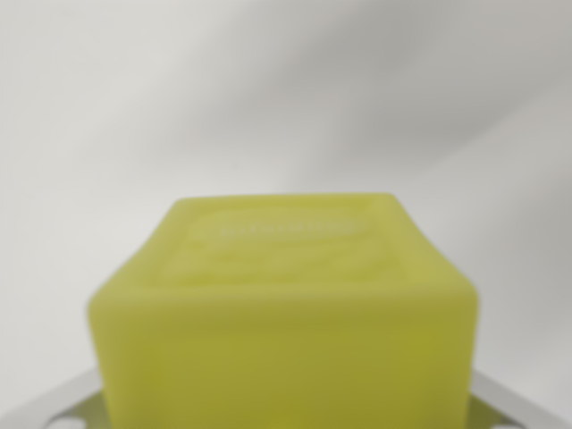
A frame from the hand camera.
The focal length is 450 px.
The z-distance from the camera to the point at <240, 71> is twenty-two centimetres.
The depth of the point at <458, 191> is twenty-four centimetres.
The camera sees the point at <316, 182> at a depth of twenty-four centimetres.
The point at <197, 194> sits twenty-four centimetres from the camera.
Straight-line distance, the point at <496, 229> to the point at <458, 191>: three centimetres.
